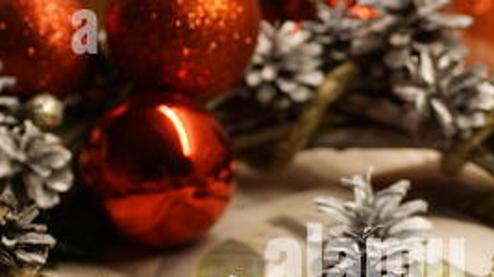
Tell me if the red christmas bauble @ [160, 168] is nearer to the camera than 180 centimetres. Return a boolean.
True
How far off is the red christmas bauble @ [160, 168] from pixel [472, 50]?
The red christmas bauble @ [160, 168] lies at a distance from pixel [472, 50] of about 19 centimetres.
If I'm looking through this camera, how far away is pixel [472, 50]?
From the lens, pixel [472, 50] is about 97 centimetres away.
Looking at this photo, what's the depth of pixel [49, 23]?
Pixel [49, 23] lies at roughly 85 centimetres from the camera.
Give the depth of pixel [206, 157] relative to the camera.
The distance between the camera and pixel [206, 157] comes out to 84 centimetres.
